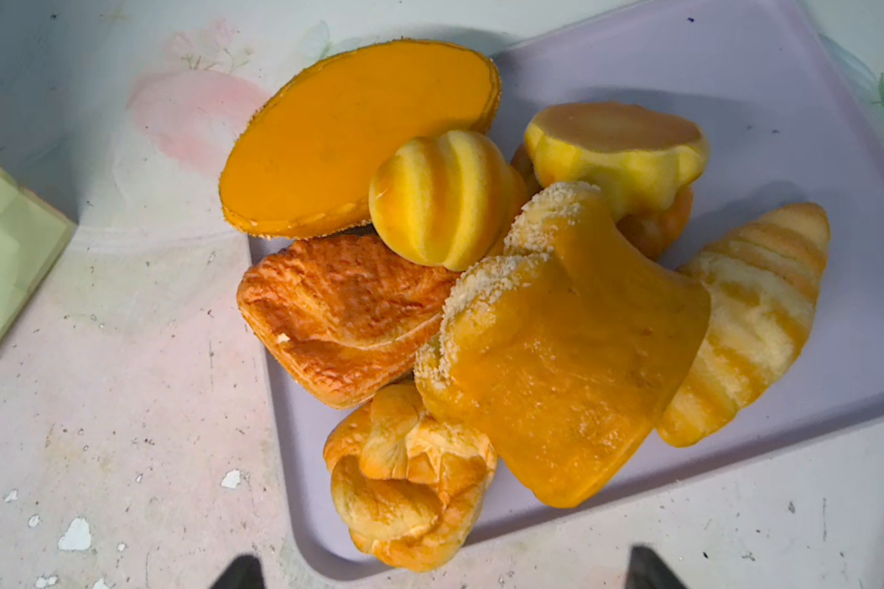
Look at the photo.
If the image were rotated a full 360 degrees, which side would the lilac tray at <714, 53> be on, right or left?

right

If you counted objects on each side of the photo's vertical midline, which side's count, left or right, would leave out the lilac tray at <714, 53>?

left

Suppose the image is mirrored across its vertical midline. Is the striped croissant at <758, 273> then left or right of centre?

left

